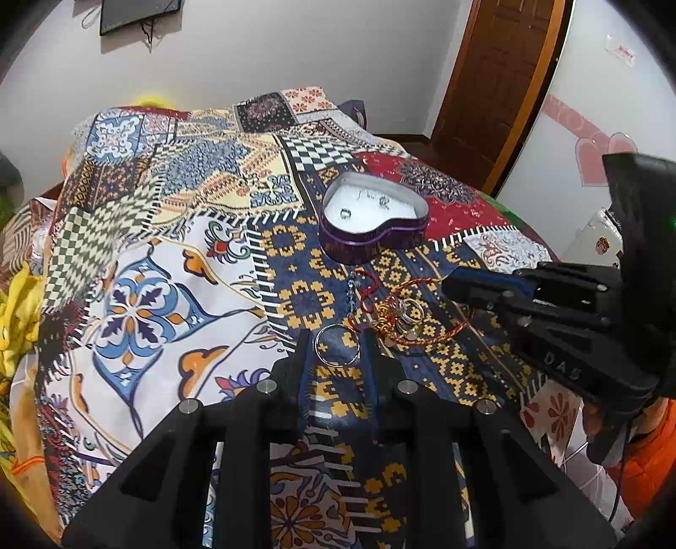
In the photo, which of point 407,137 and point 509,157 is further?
point 407,137

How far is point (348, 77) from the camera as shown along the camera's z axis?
126.6 centimetres

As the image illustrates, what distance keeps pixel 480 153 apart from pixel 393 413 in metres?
2.00

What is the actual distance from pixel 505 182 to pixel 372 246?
117.2cm

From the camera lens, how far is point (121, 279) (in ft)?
0.44

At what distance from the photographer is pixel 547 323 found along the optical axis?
9.0 centimetres

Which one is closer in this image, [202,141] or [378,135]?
[202,141]

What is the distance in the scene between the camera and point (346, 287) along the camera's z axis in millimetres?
198

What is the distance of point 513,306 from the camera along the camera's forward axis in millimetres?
109

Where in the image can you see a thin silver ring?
(338, 345)

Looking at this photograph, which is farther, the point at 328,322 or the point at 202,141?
the point at 202,141

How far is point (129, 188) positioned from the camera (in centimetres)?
30.5

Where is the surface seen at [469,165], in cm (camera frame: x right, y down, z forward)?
(98.9, -81.0, 167.3)

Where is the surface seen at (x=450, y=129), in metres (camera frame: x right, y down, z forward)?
(0.888, -1.140, 1.697)

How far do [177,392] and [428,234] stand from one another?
9.46 inches

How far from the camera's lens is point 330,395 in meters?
0.13

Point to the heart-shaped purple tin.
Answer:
[374, 219]

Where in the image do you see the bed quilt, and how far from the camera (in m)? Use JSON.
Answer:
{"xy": [168, 252], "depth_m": 0.175}

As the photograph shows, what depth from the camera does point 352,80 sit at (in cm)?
129.2

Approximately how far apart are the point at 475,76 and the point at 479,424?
6.984 ft
